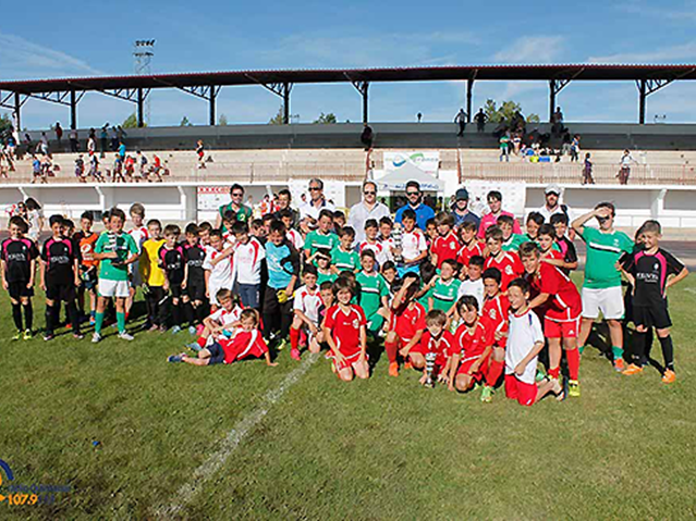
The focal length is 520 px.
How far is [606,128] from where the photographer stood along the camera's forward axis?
3381 cm

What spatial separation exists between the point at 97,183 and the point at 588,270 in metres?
30.0

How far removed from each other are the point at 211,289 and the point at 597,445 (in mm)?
5222

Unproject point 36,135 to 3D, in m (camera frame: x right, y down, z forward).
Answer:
(-23.04, -9.27, 38.60)

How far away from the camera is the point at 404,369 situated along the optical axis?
6.24 metres

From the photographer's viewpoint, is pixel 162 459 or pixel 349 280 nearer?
pixel 162 459

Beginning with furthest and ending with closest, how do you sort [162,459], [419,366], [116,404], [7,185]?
[7,185]
[419,366]
[116,404]
[162,459]

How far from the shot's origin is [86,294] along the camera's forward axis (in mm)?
10575

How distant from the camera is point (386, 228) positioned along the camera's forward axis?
699 centimetres

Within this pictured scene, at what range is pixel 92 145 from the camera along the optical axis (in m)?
33.1

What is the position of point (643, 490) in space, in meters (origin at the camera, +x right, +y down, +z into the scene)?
(2.08, 1.62, 3.72)

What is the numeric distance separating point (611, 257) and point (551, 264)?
3.15 ft

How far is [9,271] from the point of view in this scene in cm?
712

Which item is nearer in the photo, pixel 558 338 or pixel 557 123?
pixel 558 338

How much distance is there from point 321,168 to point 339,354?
23.2 meters

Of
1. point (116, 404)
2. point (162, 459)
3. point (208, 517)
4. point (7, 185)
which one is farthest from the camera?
point (7, 185)

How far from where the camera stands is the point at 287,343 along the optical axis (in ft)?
24.3

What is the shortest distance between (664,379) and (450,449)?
314 centimetres

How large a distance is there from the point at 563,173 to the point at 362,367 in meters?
24.9

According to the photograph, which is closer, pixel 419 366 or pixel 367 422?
pixel 367 422

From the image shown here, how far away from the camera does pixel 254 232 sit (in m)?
7.43

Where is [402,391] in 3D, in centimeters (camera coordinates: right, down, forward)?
(57, 138, 554)

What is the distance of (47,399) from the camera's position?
5237 millimetres
